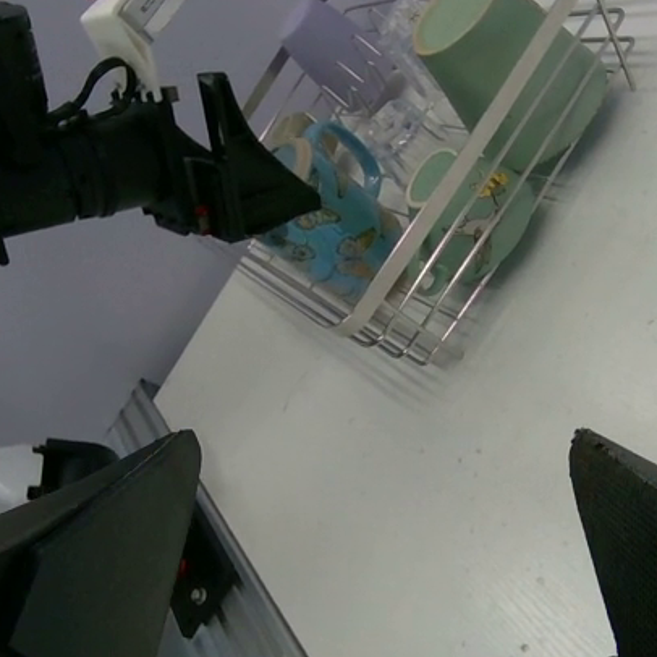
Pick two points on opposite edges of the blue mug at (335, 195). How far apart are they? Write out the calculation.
Physical size ≈ 11.0 cm
Edge pixels: (290, 261), (368, 149)
Size in pixels = √((368 − 290)² + (261 − 149)²) = 136 px
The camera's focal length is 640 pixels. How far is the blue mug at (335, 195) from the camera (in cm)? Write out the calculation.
Depth = focal length × physical size ÷ size in pixels = 640 × 11.0 ÷ 136 = 51.8 cm
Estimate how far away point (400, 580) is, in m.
0.41
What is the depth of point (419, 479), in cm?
43.4
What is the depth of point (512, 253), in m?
0.46
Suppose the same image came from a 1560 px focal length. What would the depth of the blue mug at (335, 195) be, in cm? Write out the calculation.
Depth = focal length × physical size ÷ size in pixels = 1560 × 11.0 ÷ 136 = 126.2 cm
